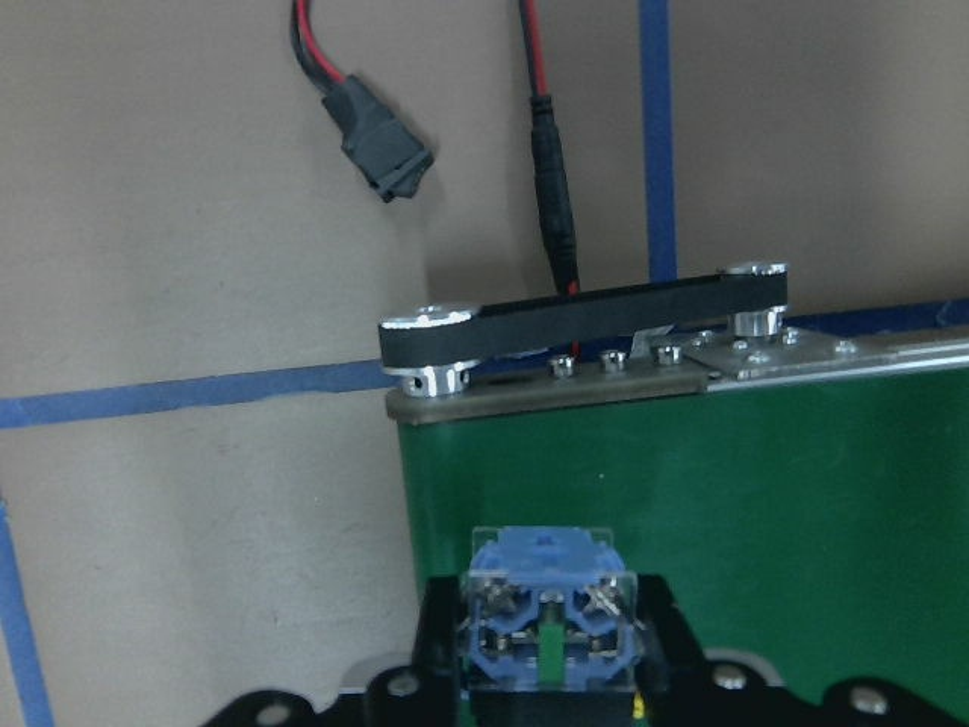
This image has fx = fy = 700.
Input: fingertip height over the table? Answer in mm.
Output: 97 mm
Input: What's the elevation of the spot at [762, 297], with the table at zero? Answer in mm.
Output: 44 mm
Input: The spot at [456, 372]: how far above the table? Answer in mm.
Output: 69 mm
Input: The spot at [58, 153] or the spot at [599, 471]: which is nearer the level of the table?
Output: The spot at [58, 153]
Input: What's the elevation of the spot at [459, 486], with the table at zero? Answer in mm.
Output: 72 mm
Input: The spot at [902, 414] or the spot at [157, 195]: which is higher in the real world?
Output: The spot at [902, 414]
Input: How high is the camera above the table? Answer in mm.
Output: 242 mm
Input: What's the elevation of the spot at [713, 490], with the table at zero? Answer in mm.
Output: 71 mm
